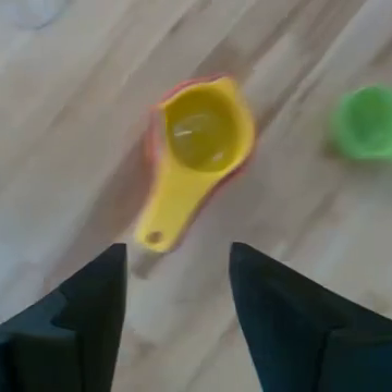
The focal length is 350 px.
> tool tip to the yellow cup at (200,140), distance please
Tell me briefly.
The distance separating the yellow cup at (200,140) from the fingertips is 20.1 centimetres.
